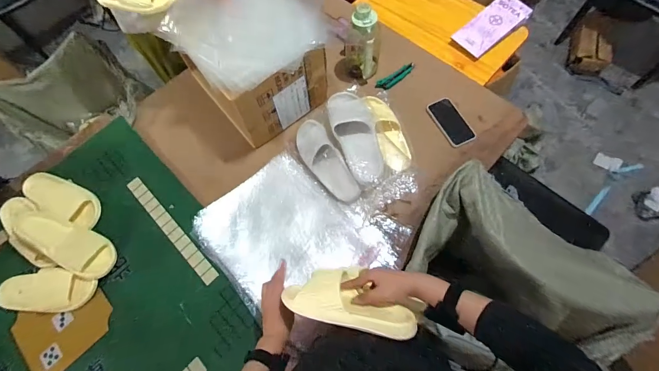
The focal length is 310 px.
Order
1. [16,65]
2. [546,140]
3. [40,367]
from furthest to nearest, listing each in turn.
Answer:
[16,65], [546,140], [40,367]

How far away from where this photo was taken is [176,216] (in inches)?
32.42

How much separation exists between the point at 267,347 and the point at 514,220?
2.043ft

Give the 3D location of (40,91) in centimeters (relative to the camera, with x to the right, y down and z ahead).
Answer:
(-103.9, -33.8, 109.6)

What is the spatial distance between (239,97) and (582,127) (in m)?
1.58

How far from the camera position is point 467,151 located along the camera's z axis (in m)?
0.90

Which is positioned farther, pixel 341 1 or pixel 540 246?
pixel 341 1

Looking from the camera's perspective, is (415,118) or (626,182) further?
(626,182)

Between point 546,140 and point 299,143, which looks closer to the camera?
point 299,143

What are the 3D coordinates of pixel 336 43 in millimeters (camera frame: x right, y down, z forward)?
(21, -446, 962)

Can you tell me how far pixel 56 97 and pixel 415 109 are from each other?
4.372 ft

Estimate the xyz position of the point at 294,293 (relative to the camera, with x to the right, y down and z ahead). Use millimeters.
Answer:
(-64, 197, 556)

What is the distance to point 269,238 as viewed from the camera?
2.564 feet

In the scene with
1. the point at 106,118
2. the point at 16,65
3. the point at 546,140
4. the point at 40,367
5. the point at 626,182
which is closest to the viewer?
the point at 40,367

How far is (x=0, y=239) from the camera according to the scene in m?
0.81

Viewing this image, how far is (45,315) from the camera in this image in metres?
0.73

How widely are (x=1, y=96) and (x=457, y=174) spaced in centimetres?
146.0

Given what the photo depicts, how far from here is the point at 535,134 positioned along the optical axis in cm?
138.3

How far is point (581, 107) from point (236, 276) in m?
1.84

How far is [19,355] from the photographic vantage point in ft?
2.30

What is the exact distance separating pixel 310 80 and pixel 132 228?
61.4 centimetres

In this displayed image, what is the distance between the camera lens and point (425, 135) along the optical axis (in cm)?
102.3

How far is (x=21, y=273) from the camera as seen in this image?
74.4cm
